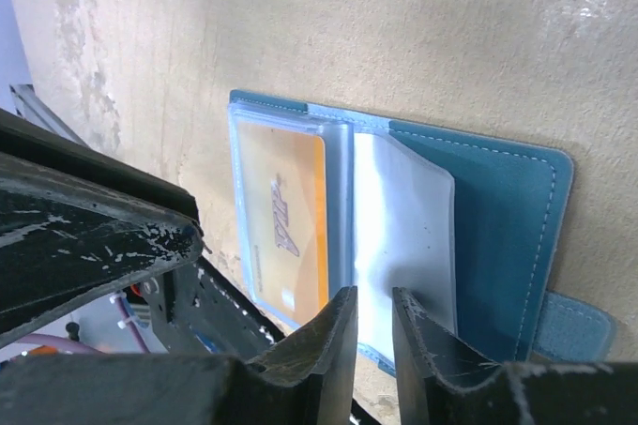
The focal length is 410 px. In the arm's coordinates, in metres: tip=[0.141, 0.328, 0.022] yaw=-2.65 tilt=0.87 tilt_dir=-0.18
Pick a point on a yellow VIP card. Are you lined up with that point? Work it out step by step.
Yellow VIP card: pixel (283, 166)
Spot straight below the gripper: (384, 294)
Offset right in the picture ≈ -0.041 m
Offset up in the picture ≈ 0.044 m
Picture right, in the arm's axes = (cos(yaw), sin(yaw)) = (cos(-2.65), sin(-2.65)) = (-0.882, -0.472)
Picture up, in the arm's axes = (-sin(yaw), cos(yaw)) = (0.472, -0.882)
Move = offset right × picture right + offset up × picture up = -0.041 × (-0.882, -0.472) + 0.044 × (0.472, -0.882) = (0.057, -0.019) m
Goal = tip + move = (0.141, 0.328) + (0.057, -0.019) = (0.198, 0.309) m
Distance to move = √(0.057² + (-0.019)²) = 0.060 m
Lined up (within 0.02 m)? 0.060 ≥ 0.02, so no
